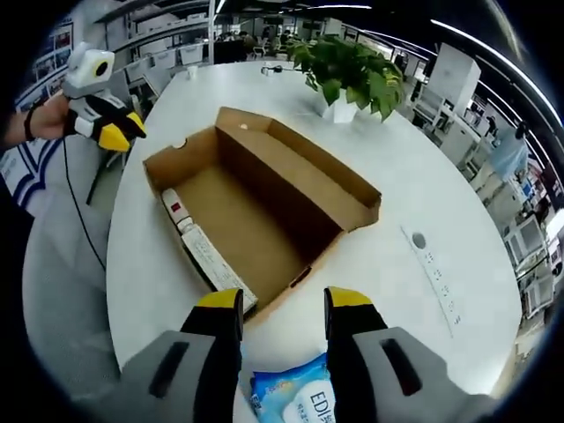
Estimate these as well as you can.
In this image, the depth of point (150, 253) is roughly 24 centimetres.
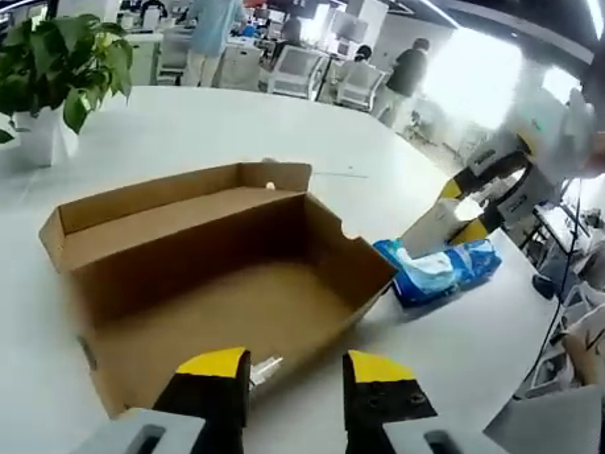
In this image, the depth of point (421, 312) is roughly 37 centimetres.
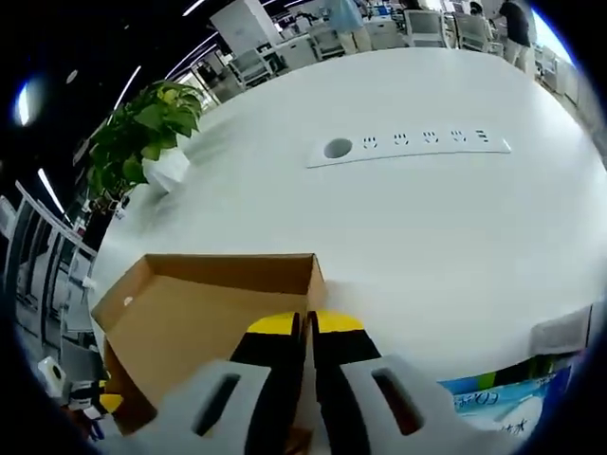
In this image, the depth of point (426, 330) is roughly 12 centimetres.
